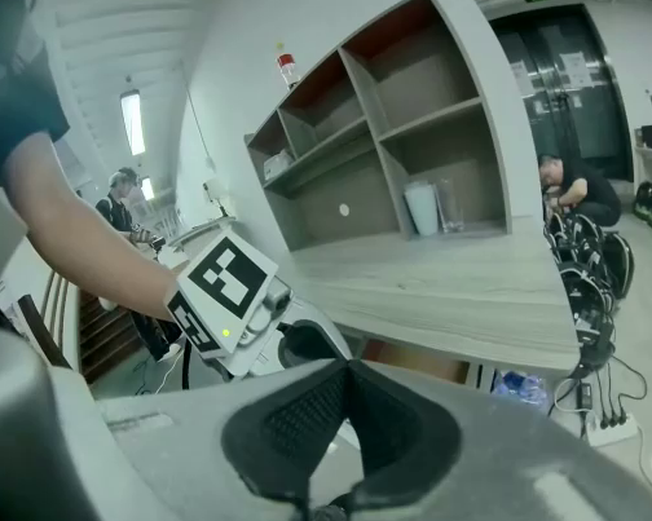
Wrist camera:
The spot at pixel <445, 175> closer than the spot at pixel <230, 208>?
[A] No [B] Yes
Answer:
[B]
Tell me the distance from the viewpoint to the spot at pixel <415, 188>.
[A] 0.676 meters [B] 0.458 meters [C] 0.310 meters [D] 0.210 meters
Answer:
[B]
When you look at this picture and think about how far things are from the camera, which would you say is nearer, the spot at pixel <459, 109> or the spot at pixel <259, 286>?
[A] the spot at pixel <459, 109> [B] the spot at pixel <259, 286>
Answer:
[B]
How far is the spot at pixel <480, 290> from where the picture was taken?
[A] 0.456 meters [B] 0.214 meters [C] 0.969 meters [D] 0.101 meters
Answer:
[B]
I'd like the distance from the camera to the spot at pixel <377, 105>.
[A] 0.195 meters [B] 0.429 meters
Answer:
[B]
